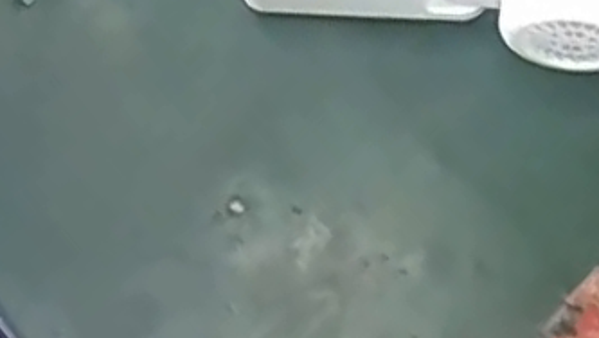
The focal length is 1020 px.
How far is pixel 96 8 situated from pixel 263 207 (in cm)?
11.5

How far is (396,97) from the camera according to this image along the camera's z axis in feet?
1.363

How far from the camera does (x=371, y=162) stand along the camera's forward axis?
40.9cm

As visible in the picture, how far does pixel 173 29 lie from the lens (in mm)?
431

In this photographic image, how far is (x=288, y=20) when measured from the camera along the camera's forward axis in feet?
1.405

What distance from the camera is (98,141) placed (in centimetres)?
42.0

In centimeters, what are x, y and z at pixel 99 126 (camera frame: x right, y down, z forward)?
(-8.0, -1.7, 42.2)

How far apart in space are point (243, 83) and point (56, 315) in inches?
4.53

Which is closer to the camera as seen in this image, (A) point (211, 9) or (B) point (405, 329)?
(B) point (405, 329)

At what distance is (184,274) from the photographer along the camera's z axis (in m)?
0.401

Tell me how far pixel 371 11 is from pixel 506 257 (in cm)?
11.4

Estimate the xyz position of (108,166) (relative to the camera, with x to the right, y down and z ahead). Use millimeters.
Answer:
(-76, -1, 418)

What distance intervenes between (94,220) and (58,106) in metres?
0.051

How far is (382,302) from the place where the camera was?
15.54 inches

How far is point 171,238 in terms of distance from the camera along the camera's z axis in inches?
16.01

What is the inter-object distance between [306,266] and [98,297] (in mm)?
80

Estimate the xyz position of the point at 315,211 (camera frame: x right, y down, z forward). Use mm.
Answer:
(6, 16, 403)

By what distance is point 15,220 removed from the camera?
1.358 feet

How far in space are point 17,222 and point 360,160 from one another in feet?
0.447
